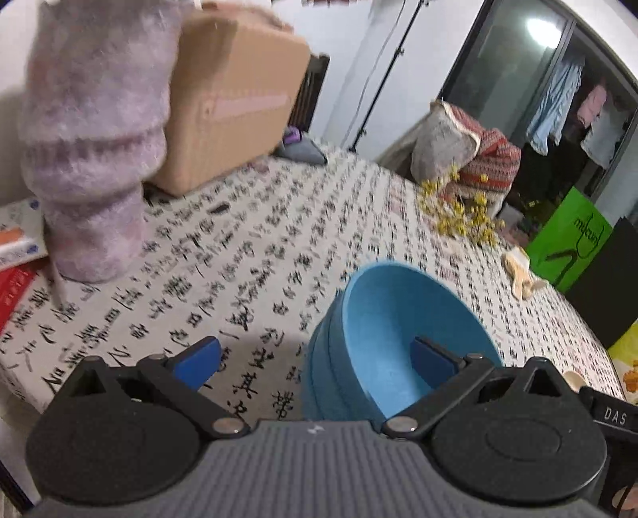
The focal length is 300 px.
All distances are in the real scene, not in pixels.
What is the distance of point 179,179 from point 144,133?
6.08 inches

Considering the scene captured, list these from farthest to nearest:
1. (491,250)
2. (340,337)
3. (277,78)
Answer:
(491,250)
(277,78)
(340,337)

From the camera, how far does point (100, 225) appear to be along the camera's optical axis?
0.198m

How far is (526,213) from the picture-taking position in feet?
11.198

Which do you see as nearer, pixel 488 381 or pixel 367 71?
pixel 488 381

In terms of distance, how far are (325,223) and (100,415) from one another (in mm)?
410

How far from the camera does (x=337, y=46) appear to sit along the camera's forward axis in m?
1.150

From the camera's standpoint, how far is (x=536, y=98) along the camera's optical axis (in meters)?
1.466

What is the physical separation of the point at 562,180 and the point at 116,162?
412.9 cm

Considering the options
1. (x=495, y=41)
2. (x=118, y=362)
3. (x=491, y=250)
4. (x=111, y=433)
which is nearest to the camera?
(x=111, y=433)

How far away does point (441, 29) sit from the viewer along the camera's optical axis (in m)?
1.327

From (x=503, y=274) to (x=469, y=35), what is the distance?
1.854m

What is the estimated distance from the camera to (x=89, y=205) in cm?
18.0

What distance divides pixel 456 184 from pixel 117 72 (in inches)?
50.70

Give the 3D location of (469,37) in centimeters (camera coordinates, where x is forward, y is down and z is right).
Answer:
(137.6, -154.3, 103.5)

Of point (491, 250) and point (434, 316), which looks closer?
point (434, 316)

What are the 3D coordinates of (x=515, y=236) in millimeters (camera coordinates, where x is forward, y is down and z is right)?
(3434, -395, 2726)

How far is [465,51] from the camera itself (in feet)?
4.762

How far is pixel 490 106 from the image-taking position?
1669 mm

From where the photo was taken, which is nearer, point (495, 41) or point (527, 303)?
point (527, 303)

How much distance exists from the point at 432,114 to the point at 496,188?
16.81 inches

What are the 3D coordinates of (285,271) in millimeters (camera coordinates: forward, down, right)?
(337, 7, -36)

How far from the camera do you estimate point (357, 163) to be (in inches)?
28.50
